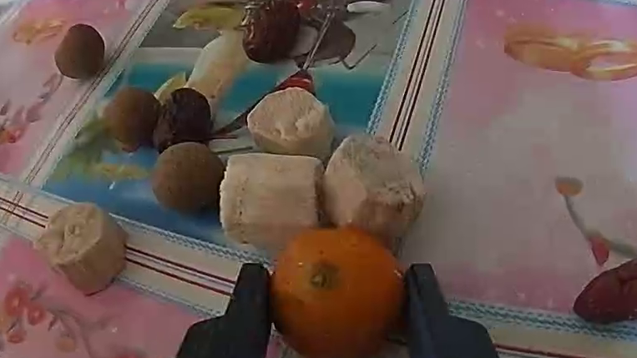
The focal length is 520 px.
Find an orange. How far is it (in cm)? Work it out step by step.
Position in the image: (335, 287)
Endpoints: (270, 295), (404, 295)
Size in pixels = 404 - 270 = 134 px
Actual size: about 2.9 cm
Depth = focal length * actual size / size in pixels = 520 * 2.9 / 134 = 11.3 cm
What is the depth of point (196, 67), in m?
0.203
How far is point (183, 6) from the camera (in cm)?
23.5
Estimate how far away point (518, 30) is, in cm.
17.6
